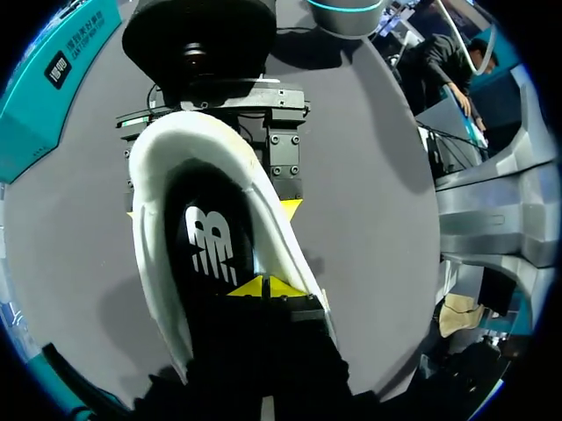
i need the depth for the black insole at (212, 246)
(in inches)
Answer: ~4.6 inches
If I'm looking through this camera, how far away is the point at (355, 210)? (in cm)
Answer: ~19.5 centimeters
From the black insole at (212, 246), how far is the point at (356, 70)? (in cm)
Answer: ~33.7 centimeters
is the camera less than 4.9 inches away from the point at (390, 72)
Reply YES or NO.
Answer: NO
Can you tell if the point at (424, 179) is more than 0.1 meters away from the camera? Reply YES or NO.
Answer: YES
